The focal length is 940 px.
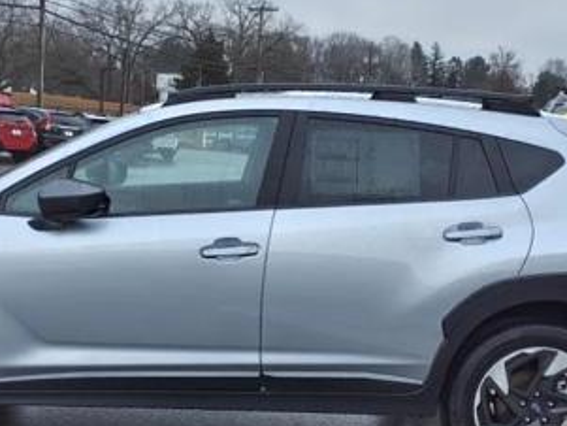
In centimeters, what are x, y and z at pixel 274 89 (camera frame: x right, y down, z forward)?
(-5, -57, 442)

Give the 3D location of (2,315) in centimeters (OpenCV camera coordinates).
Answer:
(-118, 43, 386)

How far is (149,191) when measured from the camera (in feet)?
13.3

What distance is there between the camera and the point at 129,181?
4.06 metres

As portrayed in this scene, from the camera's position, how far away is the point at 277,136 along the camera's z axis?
413 centimetres

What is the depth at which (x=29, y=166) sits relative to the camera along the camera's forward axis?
13.4 ft

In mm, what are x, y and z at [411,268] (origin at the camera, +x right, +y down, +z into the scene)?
(525, 232, 3977)

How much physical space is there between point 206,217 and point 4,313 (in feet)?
3.10

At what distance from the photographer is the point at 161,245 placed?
12.8 ft

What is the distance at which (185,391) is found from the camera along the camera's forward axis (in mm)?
4000

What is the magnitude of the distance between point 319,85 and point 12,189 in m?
1.53

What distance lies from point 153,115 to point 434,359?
62.9 inches

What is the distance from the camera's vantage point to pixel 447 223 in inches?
159

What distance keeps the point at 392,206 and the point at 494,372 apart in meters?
0.82

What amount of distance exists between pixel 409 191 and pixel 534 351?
853 millimetres

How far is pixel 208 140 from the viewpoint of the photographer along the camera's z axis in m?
4.13

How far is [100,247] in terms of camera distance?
12.7ft

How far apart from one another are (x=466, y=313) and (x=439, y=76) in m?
45.3
